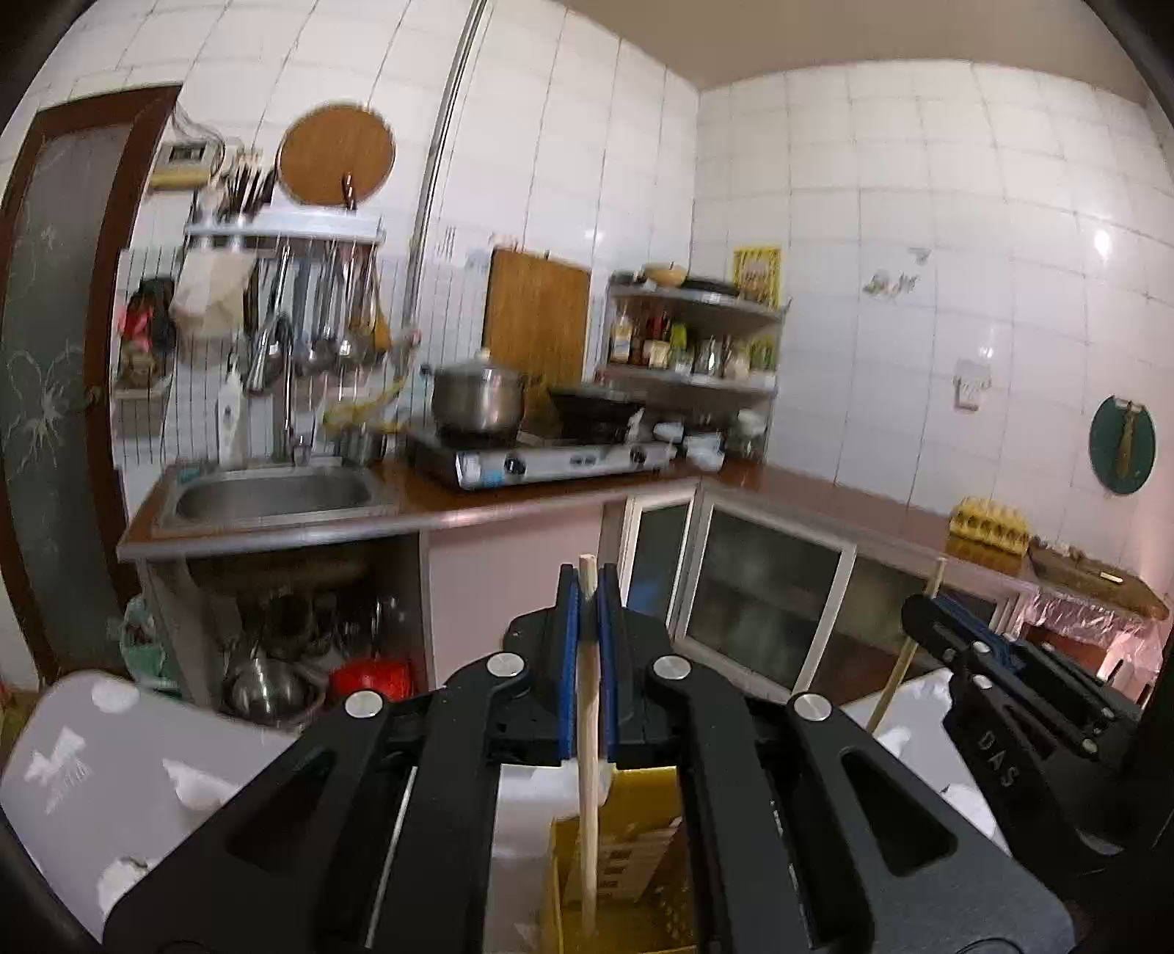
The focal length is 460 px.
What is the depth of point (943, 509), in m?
1.29
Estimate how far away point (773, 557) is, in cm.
128.1
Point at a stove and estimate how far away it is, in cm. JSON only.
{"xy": [467, 465], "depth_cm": 96.1}
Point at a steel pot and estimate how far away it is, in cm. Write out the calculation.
Location: (478, 395)
Endpoints: (474, 358), (493, 434)
Apparent size = √((493 - 474)² + (434 - 358)²) = 78 px
Physical size ≈ 19.9 cm
Depth = focal length · physical size / apparent size = 460 · 19.9 / 78 = 117.4 cm
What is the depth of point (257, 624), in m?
1.03
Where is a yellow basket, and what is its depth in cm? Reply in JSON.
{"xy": [642, 806], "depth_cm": 15.9}
